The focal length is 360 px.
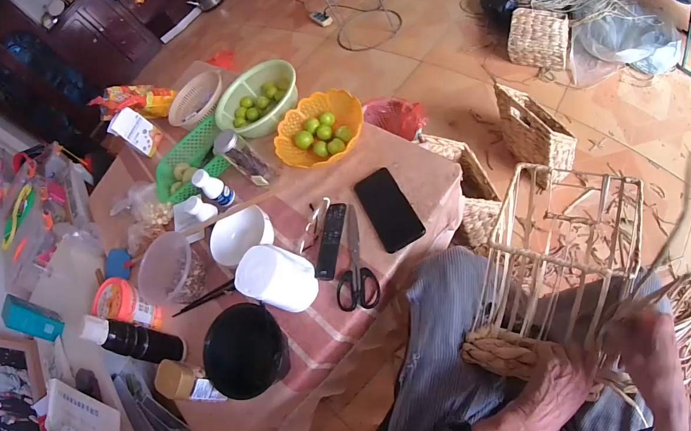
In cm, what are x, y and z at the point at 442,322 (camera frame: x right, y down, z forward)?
(14.2, 15.3, 49.5)

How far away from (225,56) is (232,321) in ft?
5.64

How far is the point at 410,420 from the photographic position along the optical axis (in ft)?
1.44

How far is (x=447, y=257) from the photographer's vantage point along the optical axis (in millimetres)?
552

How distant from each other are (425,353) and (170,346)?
0.51m

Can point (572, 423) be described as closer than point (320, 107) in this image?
Yes

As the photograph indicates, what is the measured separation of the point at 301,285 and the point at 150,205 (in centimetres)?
53.9

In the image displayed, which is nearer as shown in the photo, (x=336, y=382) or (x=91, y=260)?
(x=336, y=382)

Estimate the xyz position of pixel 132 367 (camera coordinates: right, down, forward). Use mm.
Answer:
(-560, 419, 791)

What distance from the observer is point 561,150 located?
0.81 meters

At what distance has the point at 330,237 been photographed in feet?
2.15

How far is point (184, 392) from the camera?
0.50m

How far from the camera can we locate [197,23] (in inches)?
100.64

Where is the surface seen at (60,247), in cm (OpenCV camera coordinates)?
(-91.8, 11.0, 91.0)

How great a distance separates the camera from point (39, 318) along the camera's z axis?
673 mm

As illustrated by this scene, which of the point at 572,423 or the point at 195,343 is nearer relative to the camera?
the point at 572,423

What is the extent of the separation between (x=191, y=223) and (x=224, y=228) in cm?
15.1

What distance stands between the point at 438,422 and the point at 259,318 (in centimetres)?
35.8

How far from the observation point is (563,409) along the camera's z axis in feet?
1.01

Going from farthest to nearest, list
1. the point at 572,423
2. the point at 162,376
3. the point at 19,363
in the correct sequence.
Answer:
the point at 19,363, the point at 162,376, the point at 572,423

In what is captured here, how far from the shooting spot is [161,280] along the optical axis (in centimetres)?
71.9

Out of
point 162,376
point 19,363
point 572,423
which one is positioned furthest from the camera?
point 19,363

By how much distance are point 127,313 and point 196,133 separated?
517 mm
